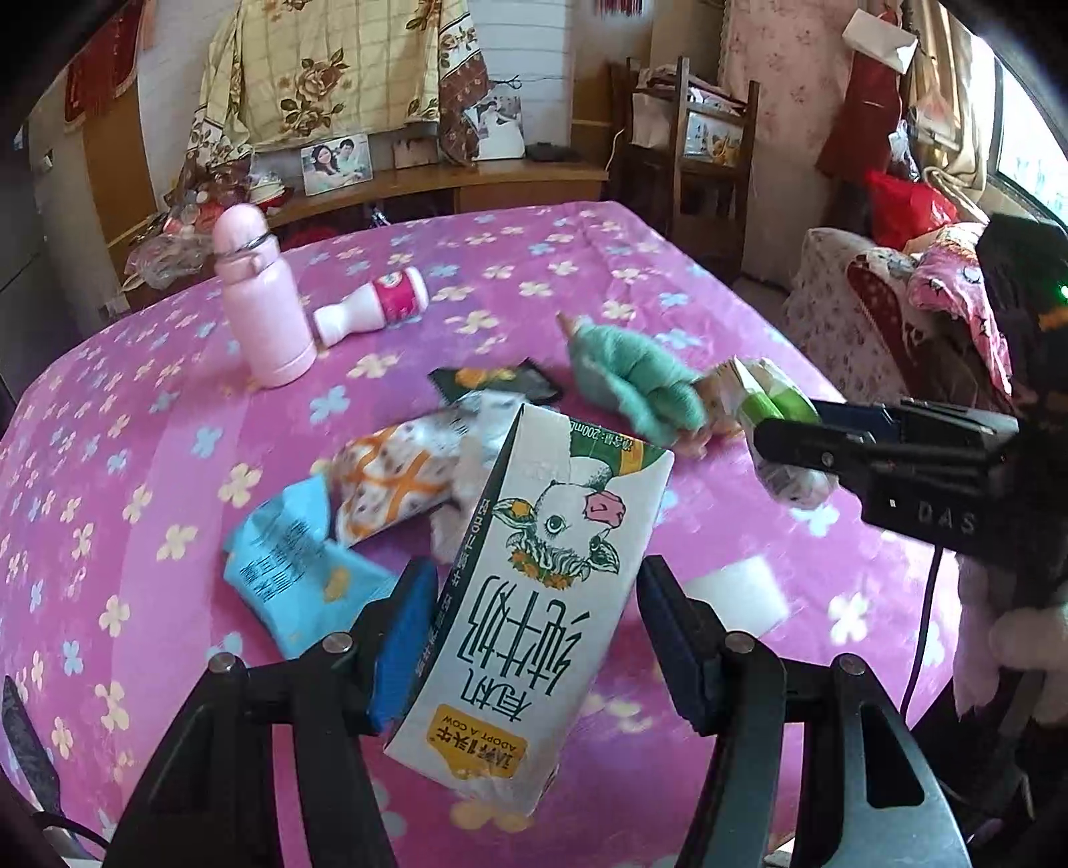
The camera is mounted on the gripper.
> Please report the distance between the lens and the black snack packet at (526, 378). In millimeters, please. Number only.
292
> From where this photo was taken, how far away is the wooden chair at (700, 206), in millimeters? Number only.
1286
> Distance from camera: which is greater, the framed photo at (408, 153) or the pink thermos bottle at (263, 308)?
framed photo
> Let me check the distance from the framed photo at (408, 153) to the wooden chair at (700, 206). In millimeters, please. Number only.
1142
